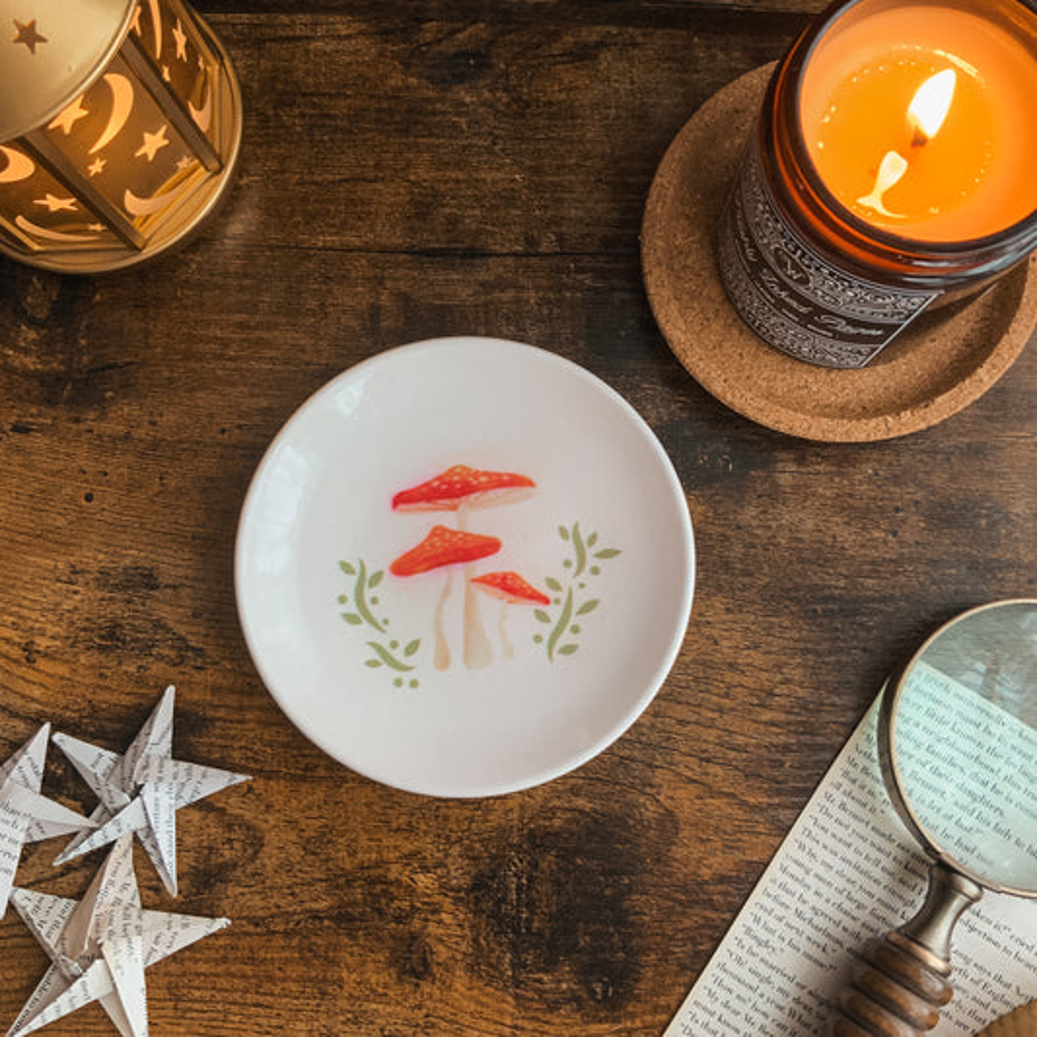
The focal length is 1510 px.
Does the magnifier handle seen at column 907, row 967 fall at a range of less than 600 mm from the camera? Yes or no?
yes
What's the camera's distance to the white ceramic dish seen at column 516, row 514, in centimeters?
33.0 cm
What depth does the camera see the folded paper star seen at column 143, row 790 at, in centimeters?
32.4 cm
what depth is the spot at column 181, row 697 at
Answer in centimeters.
33.2 cm
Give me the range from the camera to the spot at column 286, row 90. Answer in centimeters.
34.0 cm
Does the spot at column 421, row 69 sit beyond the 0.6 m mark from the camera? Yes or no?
no
